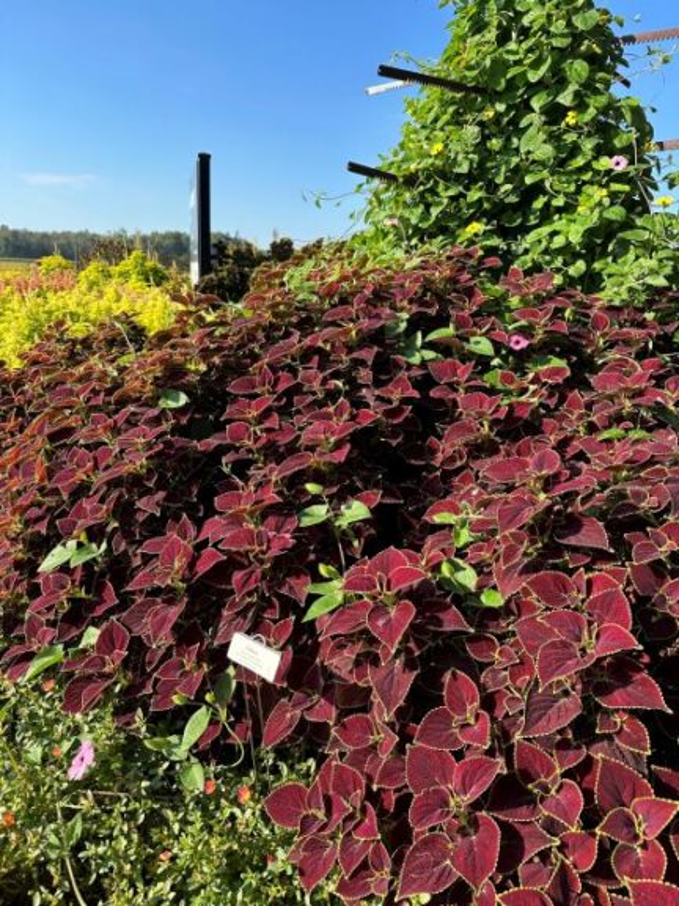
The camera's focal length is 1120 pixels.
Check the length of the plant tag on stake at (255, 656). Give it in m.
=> about 0.08 metres
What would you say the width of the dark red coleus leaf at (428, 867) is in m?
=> about 0.07 metres
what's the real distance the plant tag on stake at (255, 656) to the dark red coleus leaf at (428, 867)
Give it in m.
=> about 0.39 metres
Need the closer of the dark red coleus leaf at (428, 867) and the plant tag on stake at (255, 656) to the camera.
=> the dark red coleus leaf
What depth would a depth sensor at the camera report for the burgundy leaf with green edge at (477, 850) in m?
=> about 1.38 metres
